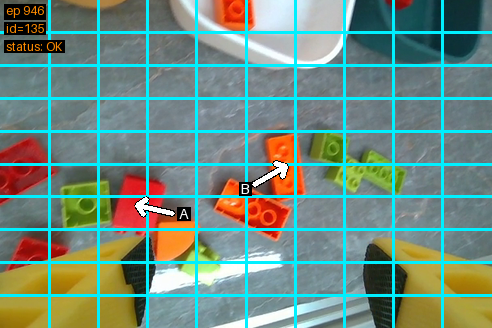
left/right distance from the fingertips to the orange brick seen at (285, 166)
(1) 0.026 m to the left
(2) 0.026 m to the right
(2)
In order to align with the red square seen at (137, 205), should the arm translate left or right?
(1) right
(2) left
(2)
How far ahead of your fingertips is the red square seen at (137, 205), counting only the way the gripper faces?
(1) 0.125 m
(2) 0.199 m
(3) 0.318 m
(1)
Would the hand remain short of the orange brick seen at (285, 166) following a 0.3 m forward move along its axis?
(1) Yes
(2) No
(2)
